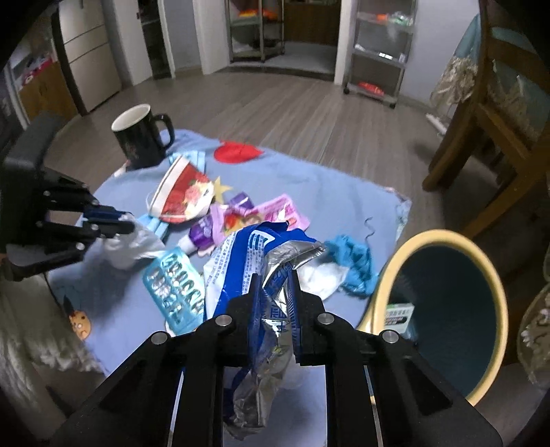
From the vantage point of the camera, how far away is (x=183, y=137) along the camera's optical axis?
38.2 centimetres

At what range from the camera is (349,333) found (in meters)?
0.068

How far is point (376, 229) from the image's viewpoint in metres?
0.258

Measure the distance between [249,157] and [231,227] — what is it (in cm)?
15.8

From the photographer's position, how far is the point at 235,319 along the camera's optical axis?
79 mm

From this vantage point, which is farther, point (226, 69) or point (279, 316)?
point (226, 69)

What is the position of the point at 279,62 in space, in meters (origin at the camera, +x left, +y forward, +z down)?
(-0.034, 1.558, -1.548)

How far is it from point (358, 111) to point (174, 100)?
3.811 ft

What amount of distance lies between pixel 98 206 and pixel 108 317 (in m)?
0.153

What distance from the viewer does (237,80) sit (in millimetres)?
1253

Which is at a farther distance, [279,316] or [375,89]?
[375,89]

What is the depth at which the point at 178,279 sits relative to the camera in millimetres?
226

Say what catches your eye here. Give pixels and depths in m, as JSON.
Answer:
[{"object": "blue bag", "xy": [241, 261], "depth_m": 0.143}]

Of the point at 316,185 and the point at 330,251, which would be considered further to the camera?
the point at 316,185

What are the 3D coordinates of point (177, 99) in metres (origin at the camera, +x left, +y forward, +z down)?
(0.664, 1.132, -0.862)

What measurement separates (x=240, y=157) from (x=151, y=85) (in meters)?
2.104

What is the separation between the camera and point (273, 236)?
139 mm

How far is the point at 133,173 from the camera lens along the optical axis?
33.8 centimetres
